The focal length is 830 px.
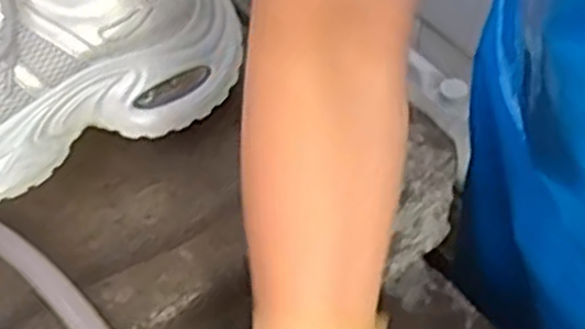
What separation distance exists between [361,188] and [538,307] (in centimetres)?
31.6

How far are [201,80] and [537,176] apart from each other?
0.22m

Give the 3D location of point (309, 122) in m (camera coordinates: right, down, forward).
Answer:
(0.007, -0.017, 0.335)

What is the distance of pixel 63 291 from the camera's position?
449 millimetres

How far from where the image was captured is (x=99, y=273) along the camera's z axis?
0.48 metres

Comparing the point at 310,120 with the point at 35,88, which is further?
the point at 35,88

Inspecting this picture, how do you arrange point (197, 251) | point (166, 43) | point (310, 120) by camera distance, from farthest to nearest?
point (166, 43), point (197, 251), point (310, 120)

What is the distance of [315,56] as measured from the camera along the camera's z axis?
0.33m

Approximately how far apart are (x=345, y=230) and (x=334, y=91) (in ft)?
0.20

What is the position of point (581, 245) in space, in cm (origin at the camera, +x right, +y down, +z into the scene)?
(18.7, 5.3, 54.4)

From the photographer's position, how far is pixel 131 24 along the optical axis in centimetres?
49.6

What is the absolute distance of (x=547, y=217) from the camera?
56.7cm

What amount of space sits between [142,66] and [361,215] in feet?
0.71

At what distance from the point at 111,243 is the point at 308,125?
21.9 cm

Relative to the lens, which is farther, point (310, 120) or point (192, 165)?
point (192, 165)

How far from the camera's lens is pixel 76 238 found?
509 millimetres

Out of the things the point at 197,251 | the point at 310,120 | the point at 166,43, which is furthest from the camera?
the point at 166,43

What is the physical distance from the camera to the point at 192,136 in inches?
21.46

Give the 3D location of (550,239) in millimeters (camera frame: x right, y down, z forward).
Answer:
(178, 52, 579)

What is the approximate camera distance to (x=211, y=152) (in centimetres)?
54.3

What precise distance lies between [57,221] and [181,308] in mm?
113

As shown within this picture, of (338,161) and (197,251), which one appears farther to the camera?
(197,251)

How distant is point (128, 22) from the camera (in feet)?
1.62
